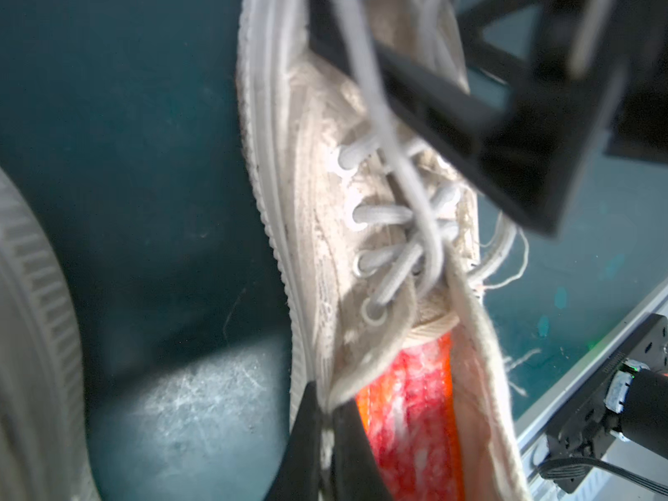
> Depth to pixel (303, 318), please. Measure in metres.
0.084 m
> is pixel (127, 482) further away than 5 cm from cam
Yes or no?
yes
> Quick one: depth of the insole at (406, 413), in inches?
3.7 in
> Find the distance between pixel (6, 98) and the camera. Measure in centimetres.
8.4 cm
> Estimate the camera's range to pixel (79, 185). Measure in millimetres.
94 mm
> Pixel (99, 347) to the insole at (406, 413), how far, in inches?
4.4 in
